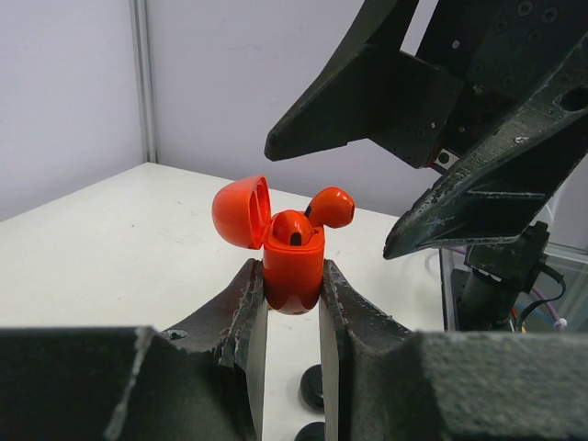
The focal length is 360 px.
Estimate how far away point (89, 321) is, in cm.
41.7
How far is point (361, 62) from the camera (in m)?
0.168
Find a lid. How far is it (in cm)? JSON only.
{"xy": [242, 213], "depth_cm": 11.5}
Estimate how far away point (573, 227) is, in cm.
69.8
